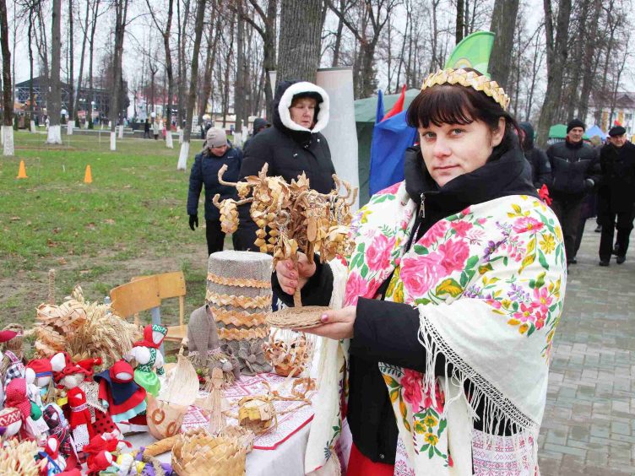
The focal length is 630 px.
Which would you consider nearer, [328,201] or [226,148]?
[328,201]

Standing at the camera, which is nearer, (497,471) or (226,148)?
(497,471)

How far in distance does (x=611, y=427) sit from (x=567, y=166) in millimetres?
5542

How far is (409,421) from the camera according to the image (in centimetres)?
173

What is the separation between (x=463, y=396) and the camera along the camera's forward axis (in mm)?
1651

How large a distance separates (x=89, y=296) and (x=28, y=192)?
7.25m

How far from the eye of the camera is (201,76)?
142ft

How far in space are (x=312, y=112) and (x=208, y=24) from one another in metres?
21.8

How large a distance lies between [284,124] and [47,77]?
134 feet

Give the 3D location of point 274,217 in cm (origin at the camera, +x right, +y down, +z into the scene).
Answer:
(-13, -6, 184)

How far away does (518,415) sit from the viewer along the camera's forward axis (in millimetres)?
1665

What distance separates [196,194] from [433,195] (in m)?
5.67

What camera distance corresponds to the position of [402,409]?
5.70 ft

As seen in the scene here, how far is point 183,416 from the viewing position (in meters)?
2.30

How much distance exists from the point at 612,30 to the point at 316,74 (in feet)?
73.4

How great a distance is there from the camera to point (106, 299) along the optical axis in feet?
10.2

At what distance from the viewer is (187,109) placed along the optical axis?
21.0m

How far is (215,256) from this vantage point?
3.13 metres

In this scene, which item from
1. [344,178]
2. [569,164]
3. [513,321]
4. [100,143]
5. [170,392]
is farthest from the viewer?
[100,143]

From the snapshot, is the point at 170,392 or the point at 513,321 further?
the point at 170,392

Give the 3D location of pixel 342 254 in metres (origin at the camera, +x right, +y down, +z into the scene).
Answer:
(0.07, 0.05, 1.87)

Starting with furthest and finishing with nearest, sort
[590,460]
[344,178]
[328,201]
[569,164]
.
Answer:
[569,164]
[344,178]
[590,460]
[328,201]

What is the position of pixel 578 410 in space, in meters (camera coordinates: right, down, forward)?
(1.97, 1.30, 4.74)
